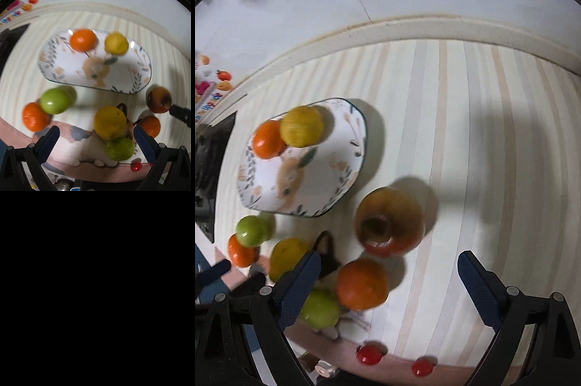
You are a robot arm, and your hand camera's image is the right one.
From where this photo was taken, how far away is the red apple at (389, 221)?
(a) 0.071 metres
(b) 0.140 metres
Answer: b
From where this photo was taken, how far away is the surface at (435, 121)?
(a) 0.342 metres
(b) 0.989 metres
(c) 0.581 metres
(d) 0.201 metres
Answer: d
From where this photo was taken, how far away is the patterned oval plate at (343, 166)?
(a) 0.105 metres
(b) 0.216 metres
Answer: b
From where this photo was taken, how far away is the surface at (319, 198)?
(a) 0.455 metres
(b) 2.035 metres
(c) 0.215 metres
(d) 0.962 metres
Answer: c
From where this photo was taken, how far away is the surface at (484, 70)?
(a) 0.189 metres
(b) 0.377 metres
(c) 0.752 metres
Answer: a
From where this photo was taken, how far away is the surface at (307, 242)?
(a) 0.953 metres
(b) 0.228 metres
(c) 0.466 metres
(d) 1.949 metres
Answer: b
